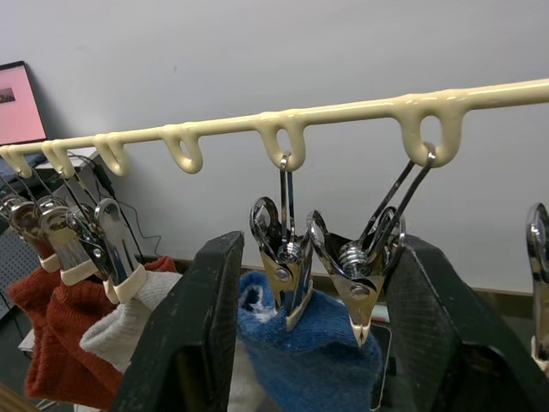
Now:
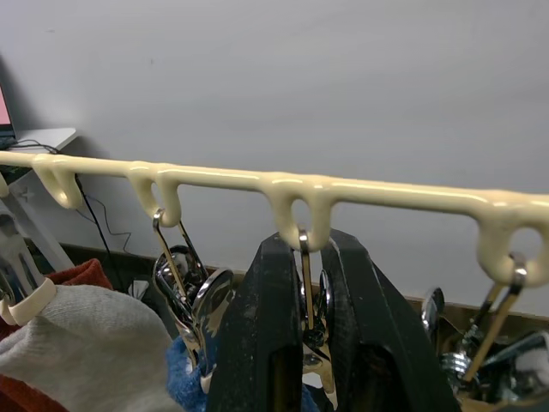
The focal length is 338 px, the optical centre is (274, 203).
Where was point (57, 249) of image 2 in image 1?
hidden
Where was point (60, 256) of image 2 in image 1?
hidden
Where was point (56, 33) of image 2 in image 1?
[82, 46]
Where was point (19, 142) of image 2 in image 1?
hidden
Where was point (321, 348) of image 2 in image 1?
on the gripper
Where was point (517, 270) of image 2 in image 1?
on the gripper
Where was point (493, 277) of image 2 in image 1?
on the gripper
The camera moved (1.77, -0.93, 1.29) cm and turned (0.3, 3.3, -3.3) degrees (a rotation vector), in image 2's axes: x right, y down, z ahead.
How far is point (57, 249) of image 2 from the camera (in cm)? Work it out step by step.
Match in image 1: hidden, so can't triangulate
Depth by eye ≈ 97.0 cm
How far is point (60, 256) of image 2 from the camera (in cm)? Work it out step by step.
Match in image 1: hidden, so can't triangulate
Depth by eye ≈ 97.8 cm
